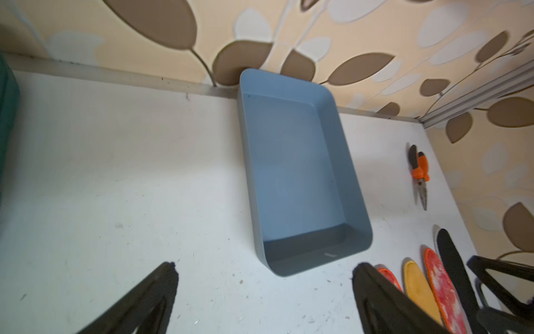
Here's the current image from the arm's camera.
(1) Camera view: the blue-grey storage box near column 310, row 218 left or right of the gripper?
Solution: right
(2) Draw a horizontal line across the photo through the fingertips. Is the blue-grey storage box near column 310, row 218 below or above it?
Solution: above
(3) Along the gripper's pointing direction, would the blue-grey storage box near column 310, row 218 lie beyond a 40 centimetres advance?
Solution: no
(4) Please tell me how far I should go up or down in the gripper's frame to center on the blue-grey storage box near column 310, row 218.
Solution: down 11.3 centimetres
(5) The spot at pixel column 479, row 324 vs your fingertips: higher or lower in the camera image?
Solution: lower
